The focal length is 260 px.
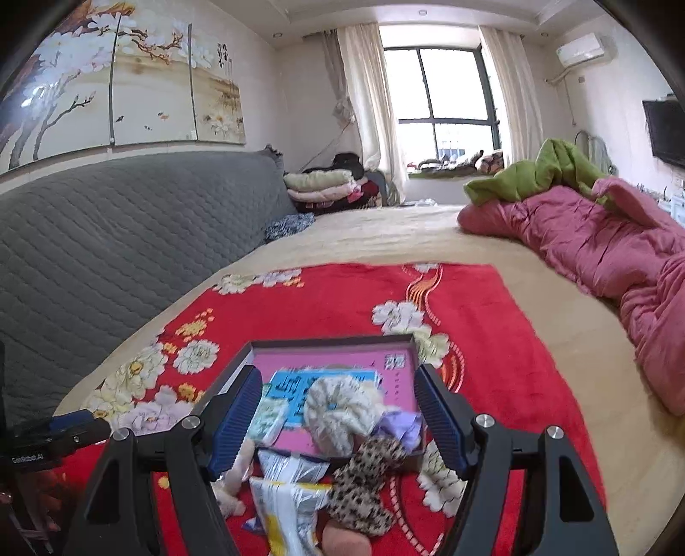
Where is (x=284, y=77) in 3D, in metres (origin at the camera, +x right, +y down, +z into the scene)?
(-0.652, -2.613, 2.212)

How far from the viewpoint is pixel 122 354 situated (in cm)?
50.9

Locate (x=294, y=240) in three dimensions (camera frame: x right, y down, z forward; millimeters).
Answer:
(-228, -296, 1278)

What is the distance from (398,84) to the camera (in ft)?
8.539

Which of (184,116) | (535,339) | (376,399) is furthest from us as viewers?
(184,116)

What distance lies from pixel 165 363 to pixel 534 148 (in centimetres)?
353.3

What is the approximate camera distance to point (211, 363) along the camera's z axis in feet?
1.506

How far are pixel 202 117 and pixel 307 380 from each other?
1.678 m

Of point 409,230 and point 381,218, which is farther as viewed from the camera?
point 381,218

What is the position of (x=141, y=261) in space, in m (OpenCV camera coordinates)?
(-0.653, -0.126, 0.681)

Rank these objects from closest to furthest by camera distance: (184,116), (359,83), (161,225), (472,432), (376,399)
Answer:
(472,432) < (376,399) < (161,225) < (184,116) < (359,83)

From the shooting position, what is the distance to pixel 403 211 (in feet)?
5.213

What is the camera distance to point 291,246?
1.169 metres

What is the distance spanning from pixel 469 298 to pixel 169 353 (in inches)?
26.41

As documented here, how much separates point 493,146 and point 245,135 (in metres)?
3.207

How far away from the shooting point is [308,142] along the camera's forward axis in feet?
8.416

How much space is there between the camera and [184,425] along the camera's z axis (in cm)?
6.8

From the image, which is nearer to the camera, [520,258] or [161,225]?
[520,258]

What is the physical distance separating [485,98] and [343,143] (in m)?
2.233

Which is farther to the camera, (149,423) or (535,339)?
(535,339)

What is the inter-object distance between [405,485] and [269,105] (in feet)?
9.422

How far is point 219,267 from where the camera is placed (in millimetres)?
1071

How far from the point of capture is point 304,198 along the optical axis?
1.911 m
